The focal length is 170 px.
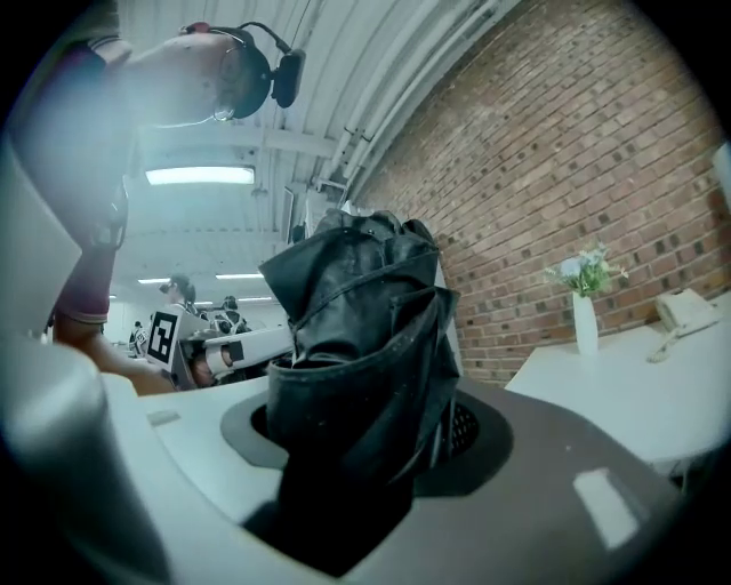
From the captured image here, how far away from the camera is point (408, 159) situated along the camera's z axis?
1153 mm

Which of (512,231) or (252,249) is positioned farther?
(252,249)

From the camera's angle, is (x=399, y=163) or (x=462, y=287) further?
(x=399, y=163)

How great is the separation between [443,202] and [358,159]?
0.989 metres

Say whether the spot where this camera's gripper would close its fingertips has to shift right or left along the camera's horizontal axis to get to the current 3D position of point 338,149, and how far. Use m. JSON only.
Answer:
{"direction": "left", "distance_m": 0.244}

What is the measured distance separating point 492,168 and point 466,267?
1.766ft

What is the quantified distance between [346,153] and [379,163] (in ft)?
1.160

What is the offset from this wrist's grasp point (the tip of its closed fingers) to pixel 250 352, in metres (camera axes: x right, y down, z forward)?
(-0.101, 0.006, 0.032)

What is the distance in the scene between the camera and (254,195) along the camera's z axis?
1.530 meters

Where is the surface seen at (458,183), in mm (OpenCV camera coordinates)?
(523, -604, 829)

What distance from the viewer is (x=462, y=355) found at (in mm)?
884

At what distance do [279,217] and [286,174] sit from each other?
0.928 m

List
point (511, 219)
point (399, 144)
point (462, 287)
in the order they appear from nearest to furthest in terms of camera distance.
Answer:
1. point (511, 219)
2. point (462, 287)
3. point (399, 144)

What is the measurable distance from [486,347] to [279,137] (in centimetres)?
230.3

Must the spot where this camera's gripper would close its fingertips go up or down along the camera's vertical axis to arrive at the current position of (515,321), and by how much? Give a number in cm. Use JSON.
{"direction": "down", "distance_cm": 9.4}

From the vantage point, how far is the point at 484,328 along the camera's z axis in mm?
770

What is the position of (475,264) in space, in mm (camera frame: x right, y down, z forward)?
(564, -128, 806)

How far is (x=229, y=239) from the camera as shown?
2.665 m

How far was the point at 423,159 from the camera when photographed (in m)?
1.027

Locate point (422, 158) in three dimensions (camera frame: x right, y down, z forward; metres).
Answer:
(0.395, -0.939, 1.035)

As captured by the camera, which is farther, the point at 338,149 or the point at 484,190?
the point at 338,149

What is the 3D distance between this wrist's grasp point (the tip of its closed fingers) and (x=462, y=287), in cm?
94.7

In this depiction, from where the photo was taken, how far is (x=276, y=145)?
1248 mm

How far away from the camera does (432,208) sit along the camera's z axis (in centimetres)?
102.2

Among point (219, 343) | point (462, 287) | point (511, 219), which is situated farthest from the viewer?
point (462, 287)

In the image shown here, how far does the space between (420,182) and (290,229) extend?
208.3cm

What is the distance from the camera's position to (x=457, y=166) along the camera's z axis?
0.812m
